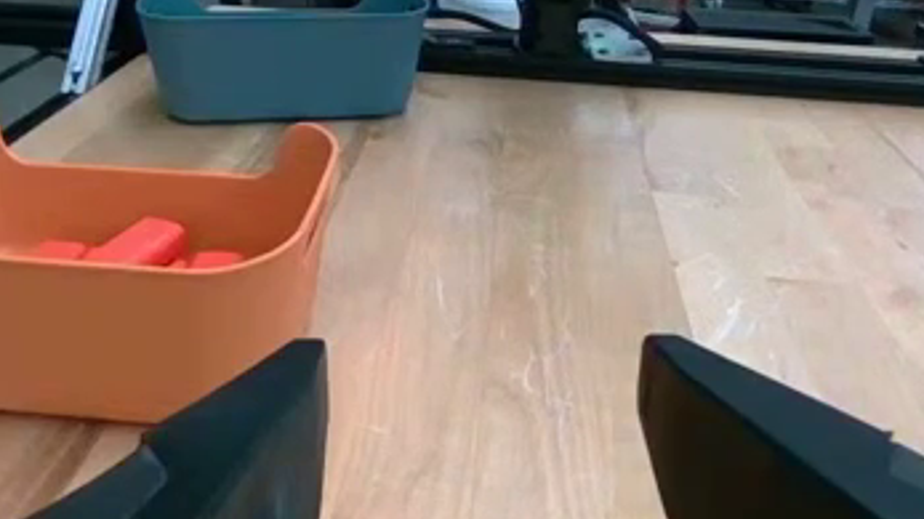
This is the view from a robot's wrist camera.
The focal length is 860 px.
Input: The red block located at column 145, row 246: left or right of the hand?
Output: Left.
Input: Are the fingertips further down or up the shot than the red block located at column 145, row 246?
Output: Down.
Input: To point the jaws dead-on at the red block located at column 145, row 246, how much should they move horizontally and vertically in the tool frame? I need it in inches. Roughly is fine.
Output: 5 inches left, then 4 inches down.
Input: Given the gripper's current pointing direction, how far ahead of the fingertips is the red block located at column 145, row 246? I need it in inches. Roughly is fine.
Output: 10 inches.
